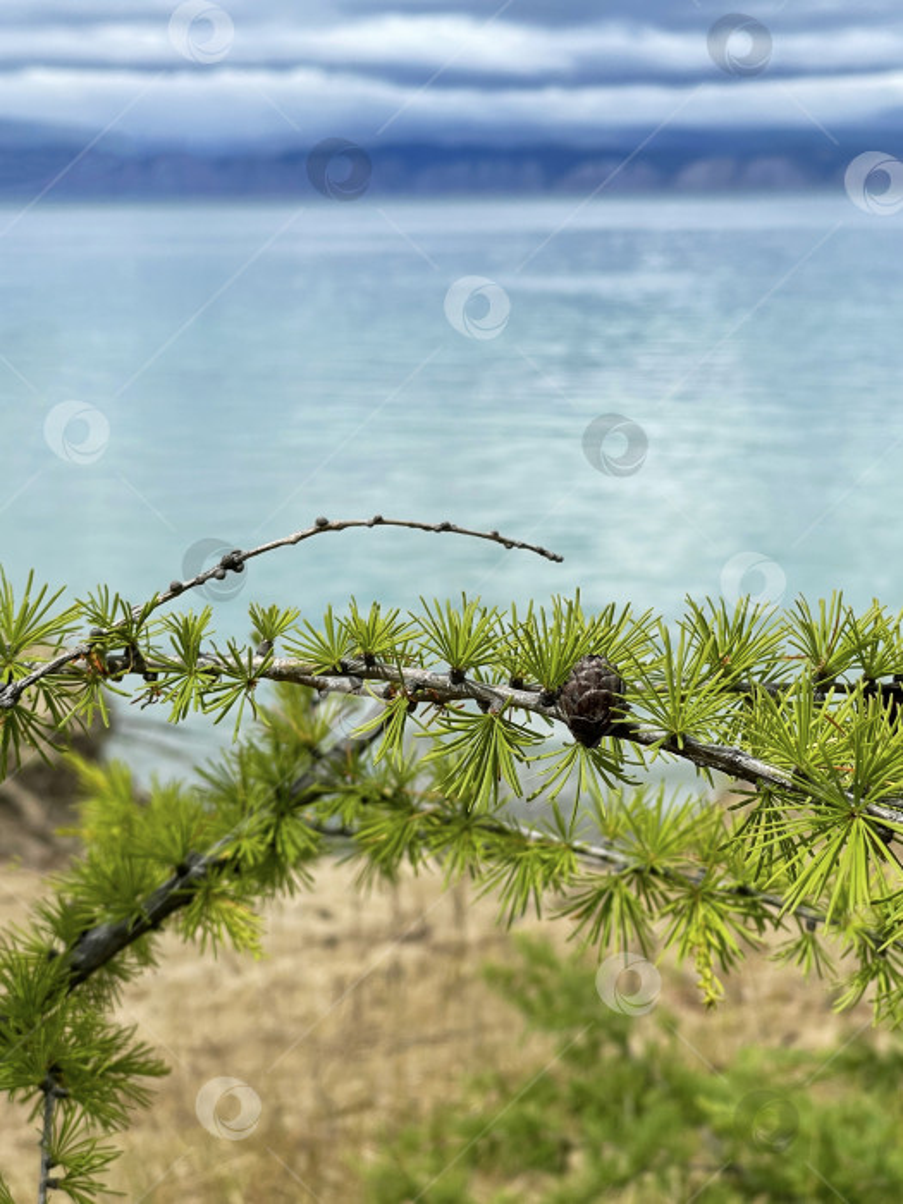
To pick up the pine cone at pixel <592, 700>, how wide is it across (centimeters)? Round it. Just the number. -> 2
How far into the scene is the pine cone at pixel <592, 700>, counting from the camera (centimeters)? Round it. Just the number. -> 56
